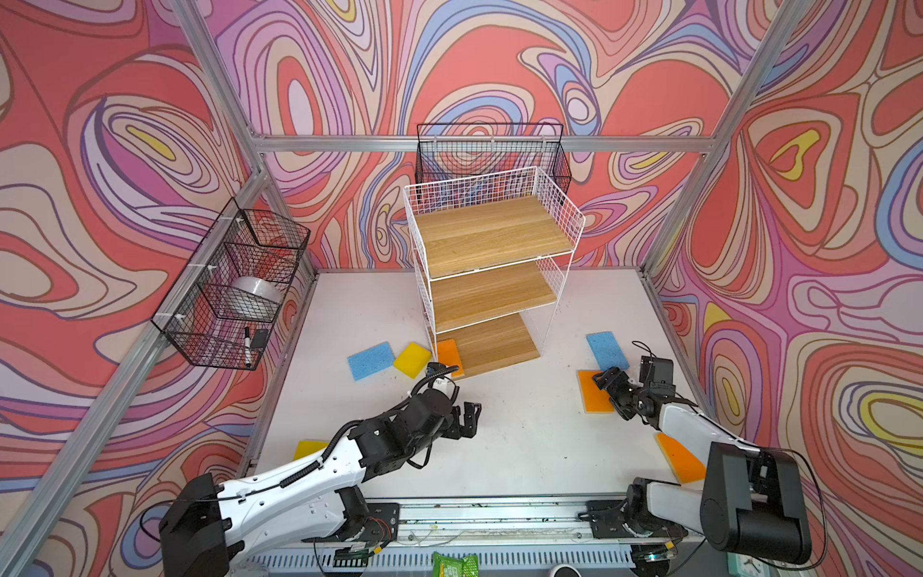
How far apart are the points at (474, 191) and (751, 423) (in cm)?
84.9
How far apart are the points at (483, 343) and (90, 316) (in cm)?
80.1
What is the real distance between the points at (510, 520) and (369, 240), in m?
0.900
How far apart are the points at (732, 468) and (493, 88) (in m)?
0.889
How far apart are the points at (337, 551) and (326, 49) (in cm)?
107.3
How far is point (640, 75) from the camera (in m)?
0.834
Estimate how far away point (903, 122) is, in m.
0.541
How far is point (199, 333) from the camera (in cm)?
70.7
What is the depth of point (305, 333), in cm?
108.7
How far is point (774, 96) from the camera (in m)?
0.777
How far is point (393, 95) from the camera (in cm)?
86.6
